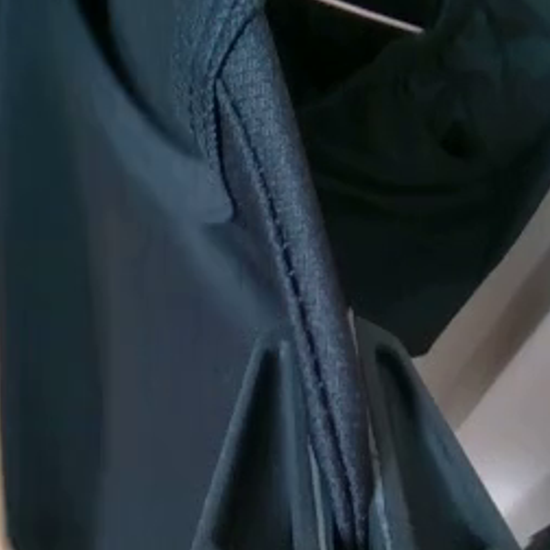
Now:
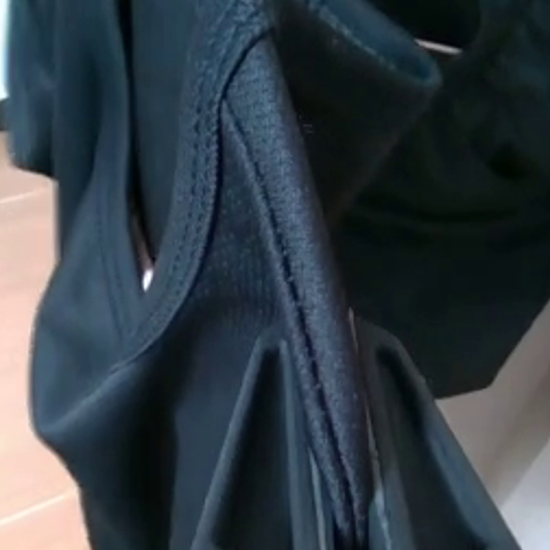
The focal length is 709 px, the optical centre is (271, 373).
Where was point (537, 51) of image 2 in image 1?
[493, 36]
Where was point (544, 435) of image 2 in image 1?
[475, 402]
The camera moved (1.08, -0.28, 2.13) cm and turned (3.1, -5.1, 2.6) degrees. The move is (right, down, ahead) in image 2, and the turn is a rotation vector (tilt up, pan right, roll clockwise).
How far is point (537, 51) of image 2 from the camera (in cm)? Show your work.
Same point in image 1: (493, 36)
Lens distortion: small
Corrected for the turn = (493, 36) rotated by (-3.1, 5.1, -2.6) degrees = (543, 61)
Parallax in y = 61 − 51 = 10 px
Pixels from centre = 61 − 373 = -312 px
Depth = (focal length × move down − pixels from centre × move ahead) ÷ parallax = (709 × (-0.28) − (-312) × 2.13) ÷ 10 = (-198.52 − (-664.56)) ÷ 10 = 466.04 ÷ 10 = 46.6 cm
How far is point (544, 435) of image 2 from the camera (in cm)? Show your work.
Same point in image 1: (475, 402)
Lens distortion: small
Corrected for the turn = (475, 402) rotated by (-3.1, 5.1, -2.6) degrees = (548, 431)
Parallax in x = 548 − 544 = 4 px, too small to triangulate
Estimated depth ≈ 76.5 cm
